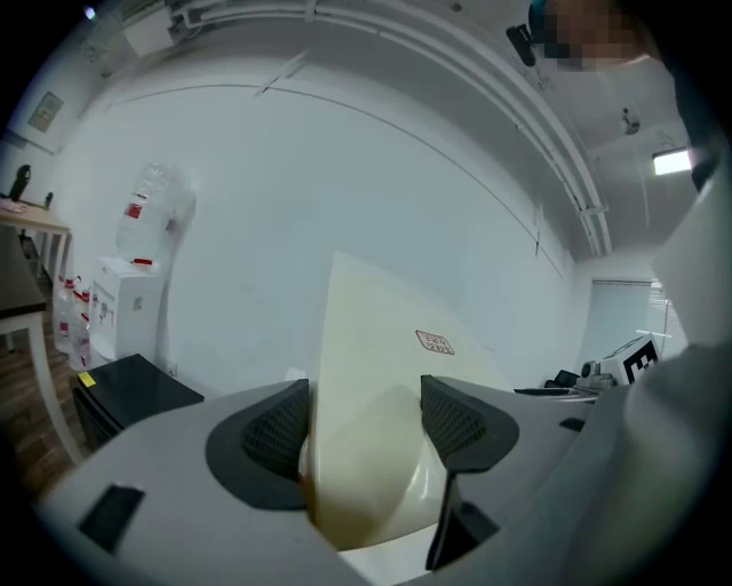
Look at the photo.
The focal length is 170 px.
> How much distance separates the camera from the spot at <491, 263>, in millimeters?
Roughly 1041 millimeters.
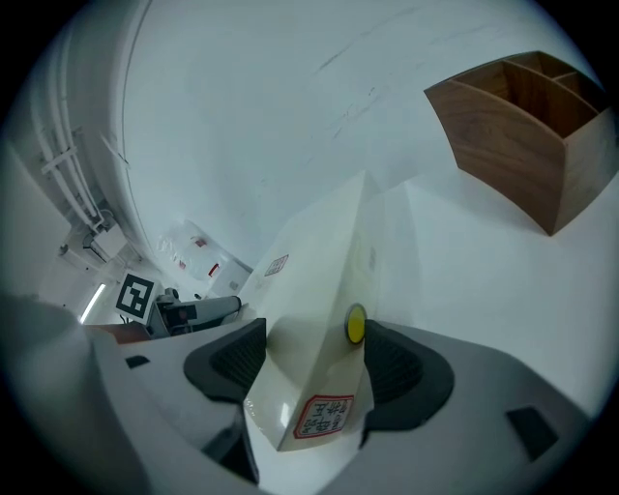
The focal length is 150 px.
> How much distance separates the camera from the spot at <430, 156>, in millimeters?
Roughly 308 millimeters.
